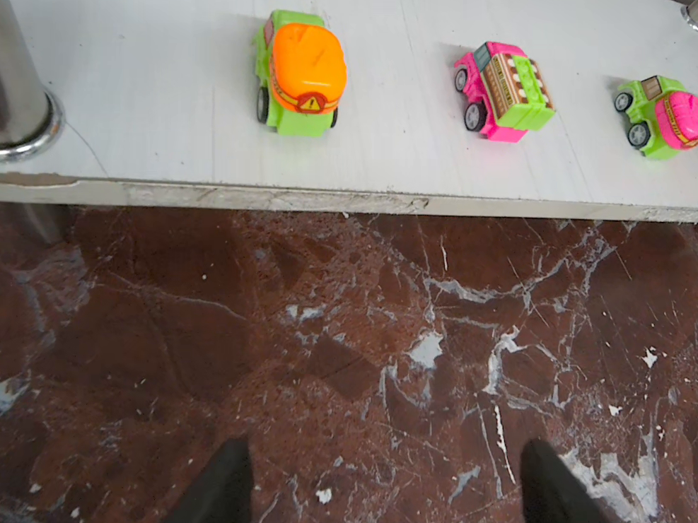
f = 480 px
Compare the depth of the spot at (687, 367) and the orange-topped car at (303, 72); which is closer to the camera?
A) the orange-topped car at (303, 72)
B) the spot at (687, 367)
Answer: A) the orange-topped car at (303, 72)
Estimate the camera's range to the spot at (146, 338).
A) 8 in
B) 13 in
C) 19 in
D) 5 in
Answer: A) 8 in
Say the depth of the spot at (403, 167).
A) 4 in
B) 29 in
C) 8 in
D) 15 in
Answer: C) 8 in
Can you tell me whether the spot at (420, 259) or the spot at (281, 384) is closer to the camera?
A) the spot at (420, 259)
B) the spot at (281, 384)
Answer: B) the spot at (281, 384)
